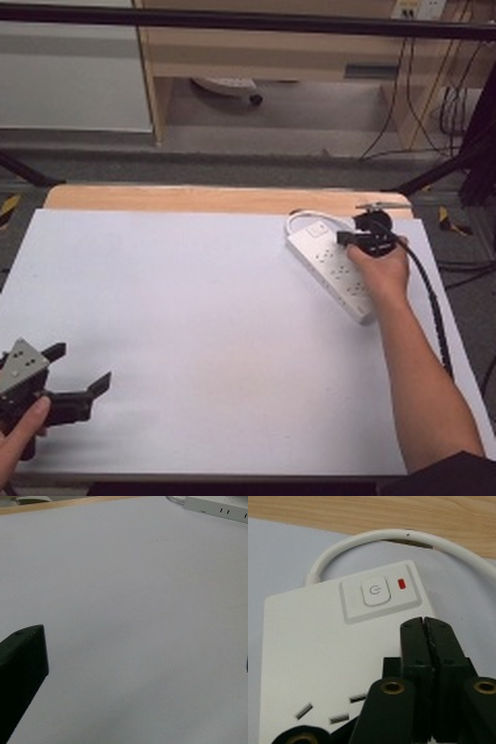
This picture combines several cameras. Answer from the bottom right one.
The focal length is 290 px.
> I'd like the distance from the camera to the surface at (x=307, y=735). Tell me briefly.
Approximately 6.2 cm.
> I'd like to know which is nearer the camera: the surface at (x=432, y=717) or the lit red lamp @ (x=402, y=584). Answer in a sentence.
The surface at (x=432, y=717) is the nearer one.
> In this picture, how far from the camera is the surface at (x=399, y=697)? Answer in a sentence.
It's 6.8 cm away.
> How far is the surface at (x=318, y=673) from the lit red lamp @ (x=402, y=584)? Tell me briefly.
Straight line: 5.9 cm.
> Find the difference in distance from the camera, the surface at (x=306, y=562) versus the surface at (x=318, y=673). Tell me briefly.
Around 7.9 cm, I think.
